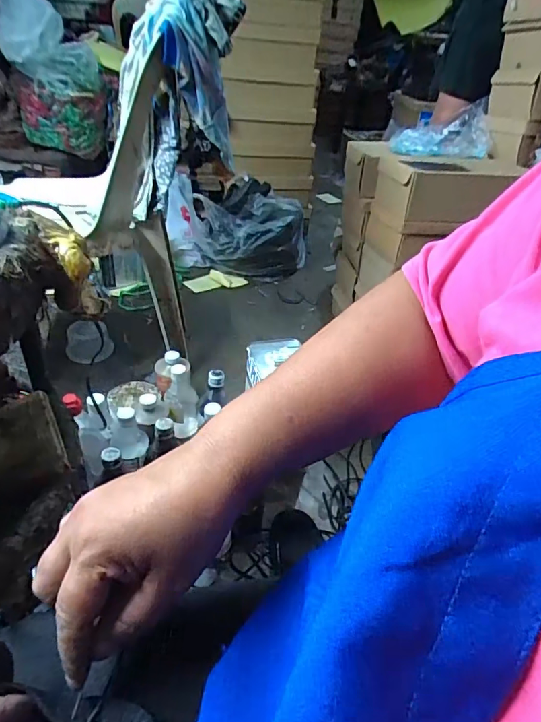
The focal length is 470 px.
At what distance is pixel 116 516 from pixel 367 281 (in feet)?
3.48

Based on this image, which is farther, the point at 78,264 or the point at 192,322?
the point at 192,322

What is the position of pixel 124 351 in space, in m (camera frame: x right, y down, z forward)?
(-0.378, -0.023, 1.211)

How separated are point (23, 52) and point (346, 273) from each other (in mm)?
1118

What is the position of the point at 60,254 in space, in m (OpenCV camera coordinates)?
(-0.206, -0.105, 0.461)

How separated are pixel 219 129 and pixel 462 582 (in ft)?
2.79

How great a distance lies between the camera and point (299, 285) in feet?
5.29

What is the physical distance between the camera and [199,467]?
25.7 centimetres

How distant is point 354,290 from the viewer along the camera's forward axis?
1.25 metres

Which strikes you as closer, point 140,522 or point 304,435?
point 140,522

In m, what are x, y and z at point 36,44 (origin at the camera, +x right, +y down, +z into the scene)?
(-0.670, -0.905, 1.343)

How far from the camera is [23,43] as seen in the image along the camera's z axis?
1.31 metres

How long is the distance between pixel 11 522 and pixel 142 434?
35.6cm

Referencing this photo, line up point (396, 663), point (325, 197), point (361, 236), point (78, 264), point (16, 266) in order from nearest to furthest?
1. point (396, 663)
2. point (16, 266)
3. point (78, 264)
4. point (361, 236)
5. point (325, 197)

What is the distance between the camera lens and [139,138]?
85.2cm

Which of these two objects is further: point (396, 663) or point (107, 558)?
point (107, 558)

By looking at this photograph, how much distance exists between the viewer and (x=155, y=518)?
0.781ft

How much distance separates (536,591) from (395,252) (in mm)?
988

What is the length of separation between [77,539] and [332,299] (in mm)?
1274

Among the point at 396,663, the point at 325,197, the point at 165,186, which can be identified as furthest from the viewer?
the point at 325,197

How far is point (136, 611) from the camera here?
0.24m

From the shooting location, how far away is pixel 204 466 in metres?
0.26

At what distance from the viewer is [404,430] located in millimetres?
204
